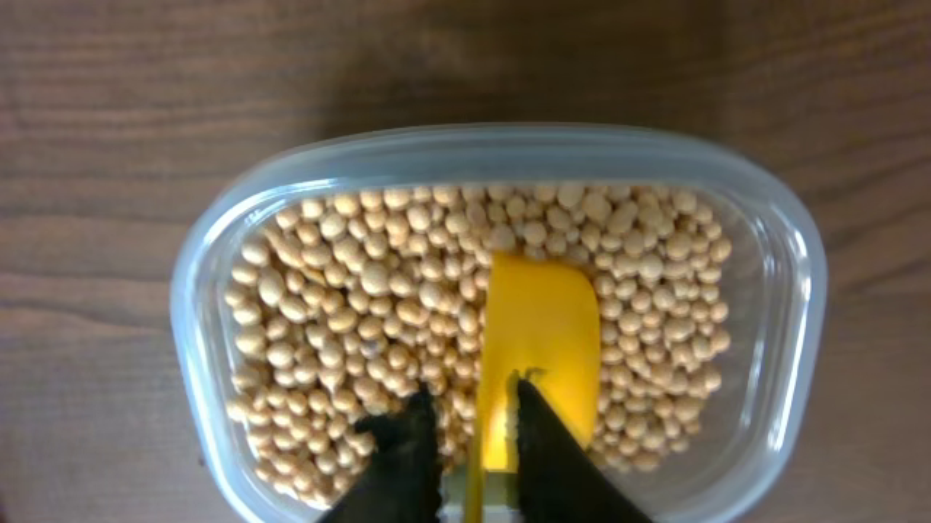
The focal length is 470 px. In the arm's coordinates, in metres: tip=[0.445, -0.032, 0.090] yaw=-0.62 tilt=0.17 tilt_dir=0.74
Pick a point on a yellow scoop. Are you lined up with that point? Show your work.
Yellow scoop: pixel (541, 307)
Going straight down, the gripper lands at: (456, 338)
Gap right in the picture ≈ 0.021 m
Gap up in the picture ≈ 0.015 m
Picture right, in the arm's axes = (cos(yaw), sin(yaw)) = (cos(-0.62), sin(-0.62)) = (0.814, -0.581)
Picture up, in the arm's axes = (-sin(yaw), cos(yaw)) = (0.581, 0.814)
Move = gap right × picture right + gap up × picture up = 0.021 × (0.814, -0.581) + 0.015 × (0.581, 0.814) = (0.026, 0.000) m
Goal = tip + move = (0.445, -0.032) + (0.026, 0.000) = (0.471, -0.032) m
Length of the move = √(0.026² + 0.000²) = 0.026 m
Lined up (within 0.02 m)? 0.026 ≥ 0.02, so no
